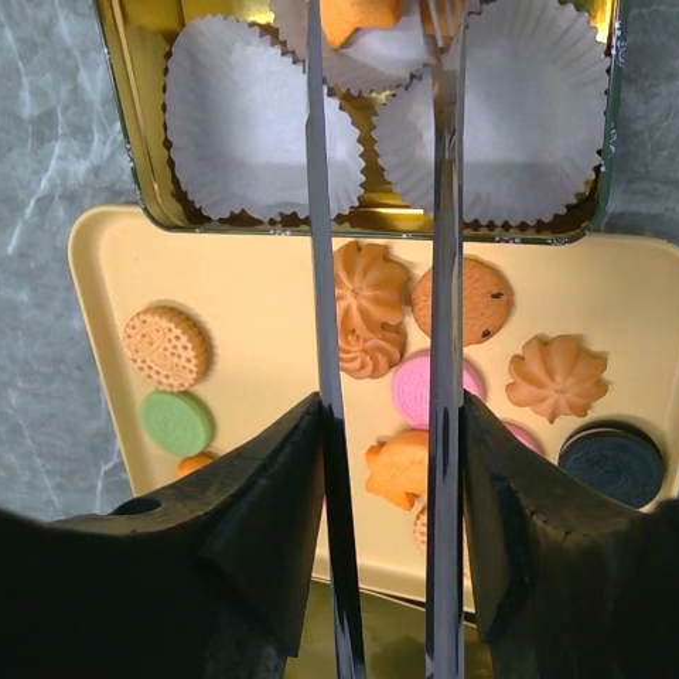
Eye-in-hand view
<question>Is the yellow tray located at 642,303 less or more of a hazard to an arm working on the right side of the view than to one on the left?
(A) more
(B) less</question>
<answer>(A)</answer>
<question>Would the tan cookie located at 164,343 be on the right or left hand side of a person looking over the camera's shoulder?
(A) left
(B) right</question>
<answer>(A)</answer>
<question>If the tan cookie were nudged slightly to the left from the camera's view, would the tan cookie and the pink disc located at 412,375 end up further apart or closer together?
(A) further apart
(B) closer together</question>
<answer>(A)</answer>
